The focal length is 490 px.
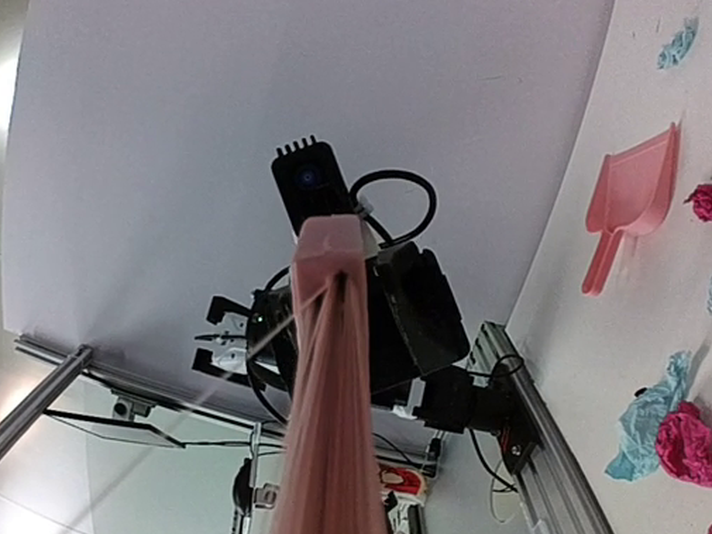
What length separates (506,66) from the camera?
2.236 ft

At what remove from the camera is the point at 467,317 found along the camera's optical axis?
0.810m

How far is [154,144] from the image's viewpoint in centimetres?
71.6

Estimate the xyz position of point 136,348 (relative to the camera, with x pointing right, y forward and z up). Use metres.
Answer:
(-0.409, 0.831, -0.151)

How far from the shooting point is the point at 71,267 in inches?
30.76

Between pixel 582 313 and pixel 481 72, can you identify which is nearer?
pixel 582 313

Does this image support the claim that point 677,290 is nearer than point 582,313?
Yes

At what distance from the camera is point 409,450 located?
2.957 ft

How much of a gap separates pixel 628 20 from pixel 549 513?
2.208 feet

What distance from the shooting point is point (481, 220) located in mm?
755

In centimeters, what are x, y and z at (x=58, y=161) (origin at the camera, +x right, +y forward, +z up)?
(-51.6, 72.2, 18.6)

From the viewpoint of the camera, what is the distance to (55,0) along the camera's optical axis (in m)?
0.633

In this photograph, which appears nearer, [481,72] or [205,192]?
[481,72]

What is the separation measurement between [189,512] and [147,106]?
125.5cm

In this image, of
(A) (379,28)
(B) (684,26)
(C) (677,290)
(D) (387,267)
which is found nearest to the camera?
(D) (387,267)

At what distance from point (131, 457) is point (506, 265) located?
1.218m

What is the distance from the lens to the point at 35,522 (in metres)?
1.442

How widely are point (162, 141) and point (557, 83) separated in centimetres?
63.3

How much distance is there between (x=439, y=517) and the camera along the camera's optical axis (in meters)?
0.787

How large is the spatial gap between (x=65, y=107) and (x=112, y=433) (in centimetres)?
61.6

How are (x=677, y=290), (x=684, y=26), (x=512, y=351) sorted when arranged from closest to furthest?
(x=677, y=290) < (x=684, y=26) < (x=512, y=351)

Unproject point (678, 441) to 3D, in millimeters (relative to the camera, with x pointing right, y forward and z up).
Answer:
(259, 312, -138)

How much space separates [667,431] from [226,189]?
670mm
